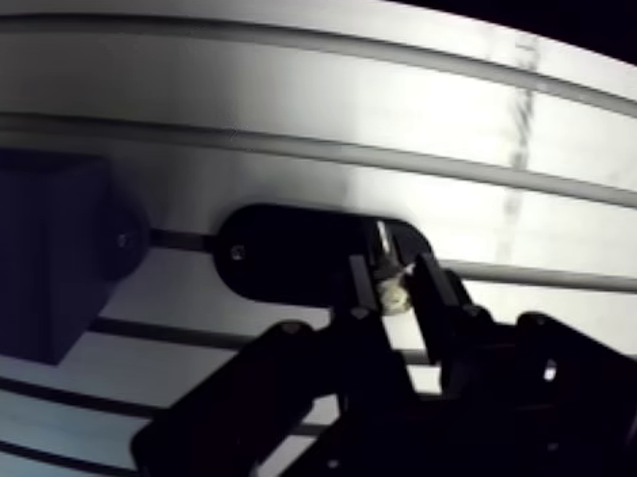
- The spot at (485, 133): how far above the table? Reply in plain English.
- Its height is 0.0 cm.
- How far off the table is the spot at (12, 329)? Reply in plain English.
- Its height is 7.1 cm.
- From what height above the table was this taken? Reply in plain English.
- It's 23.9 cm up.
